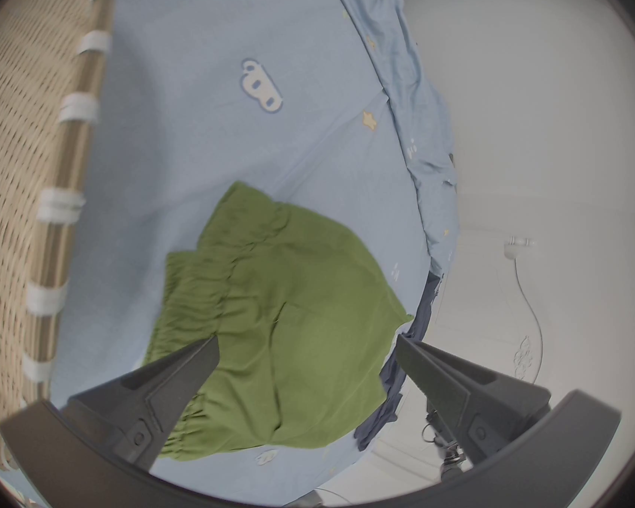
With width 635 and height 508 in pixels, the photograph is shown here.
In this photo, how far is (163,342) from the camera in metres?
0.095

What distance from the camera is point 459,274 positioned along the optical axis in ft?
3.309

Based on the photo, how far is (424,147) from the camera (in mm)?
378

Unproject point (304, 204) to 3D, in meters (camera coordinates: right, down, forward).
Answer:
(-0.012, -0.048, 0.183)

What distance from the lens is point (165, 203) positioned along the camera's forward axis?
96 millimetres

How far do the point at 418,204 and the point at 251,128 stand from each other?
0.498 m

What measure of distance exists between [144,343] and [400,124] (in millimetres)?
496

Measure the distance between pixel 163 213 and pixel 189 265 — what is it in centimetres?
3.7

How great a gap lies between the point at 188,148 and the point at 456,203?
0.954m

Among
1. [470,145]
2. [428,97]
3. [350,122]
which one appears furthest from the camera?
[470,145]

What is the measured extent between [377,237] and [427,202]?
294 millimetres

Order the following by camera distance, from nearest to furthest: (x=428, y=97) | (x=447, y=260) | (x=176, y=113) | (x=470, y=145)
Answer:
(x=176, y=113) → (x=428, y=97) → (x=447, y=260) → (x=470, y=145)

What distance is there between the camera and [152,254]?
94 mm

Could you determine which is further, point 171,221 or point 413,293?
point 413,293

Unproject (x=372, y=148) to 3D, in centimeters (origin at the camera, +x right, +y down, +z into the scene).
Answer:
(8.6, -16.2, 27.0)

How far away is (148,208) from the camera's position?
0.088 meters

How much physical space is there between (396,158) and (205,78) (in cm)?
36.0

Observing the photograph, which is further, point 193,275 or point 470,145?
point 470,145

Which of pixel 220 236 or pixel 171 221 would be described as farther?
pixel 220 236

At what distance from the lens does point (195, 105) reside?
94 mm

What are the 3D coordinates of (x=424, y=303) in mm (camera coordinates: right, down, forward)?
(412, 192, 683)

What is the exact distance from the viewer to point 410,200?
434mm

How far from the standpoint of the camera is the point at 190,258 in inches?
4.34
